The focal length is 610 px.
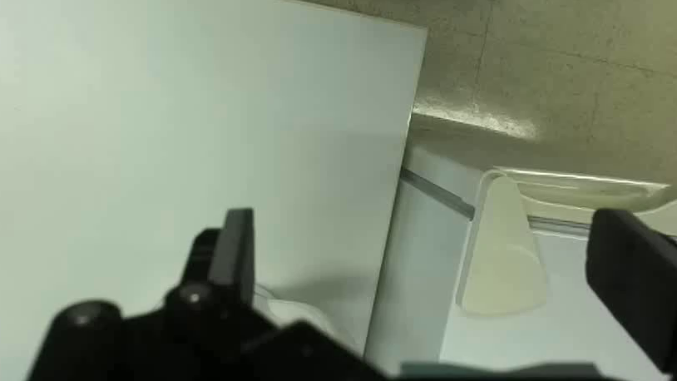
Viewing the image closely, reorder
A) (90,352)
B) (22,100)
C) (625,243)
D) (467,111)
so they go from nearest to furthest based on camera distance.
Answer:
(90,352)
(625,243)
(22,100)
(467,111)

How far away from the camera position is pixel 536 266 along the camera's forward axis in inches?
20.74

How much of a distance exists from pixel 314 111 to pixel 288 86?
0.035m

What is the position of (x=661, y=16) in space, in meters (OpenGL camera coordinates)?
(0.843, 0.458, -1.628)

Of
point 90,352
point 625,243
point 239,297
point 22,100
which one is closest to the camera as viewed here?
point 90,352

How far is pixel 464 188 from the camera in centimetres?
52.9

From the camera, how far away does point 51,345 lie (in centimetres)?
9.8

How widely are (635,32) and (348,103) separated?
4.344 feet

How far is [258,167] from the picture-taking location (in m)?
0.582

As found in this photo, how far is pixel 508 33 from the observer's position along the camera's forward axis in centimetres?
153.6

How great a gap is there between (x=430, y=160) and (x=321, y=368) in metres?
0.518

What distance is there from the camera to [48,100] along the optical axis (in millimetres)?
515

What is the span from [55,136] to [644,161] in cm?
160.4

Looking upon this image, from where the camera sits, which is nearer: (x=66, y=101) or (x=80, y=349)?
(x=80, y=349)

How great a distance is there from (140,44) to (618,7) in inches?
56.48

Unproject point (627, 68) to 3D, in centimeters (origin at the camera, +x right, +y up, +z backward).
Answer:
(75.9, 32.3, -163.9)

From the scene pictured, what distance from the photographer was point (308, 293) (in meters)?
0.626

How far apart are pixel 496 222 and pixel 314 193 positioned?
0.185 m

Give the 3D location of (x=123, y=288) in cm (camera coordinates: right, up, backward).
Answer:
(-20.4, -9.3, -57.3)

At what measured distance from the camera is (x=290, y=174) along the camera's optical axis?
0.593 meters

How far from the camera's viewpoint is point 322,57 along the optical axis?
1.879 ft

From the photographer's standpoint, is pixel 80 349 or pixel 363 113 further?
pixel 363 113

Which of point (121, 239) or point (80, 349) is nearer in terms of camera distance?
point (80, 349)
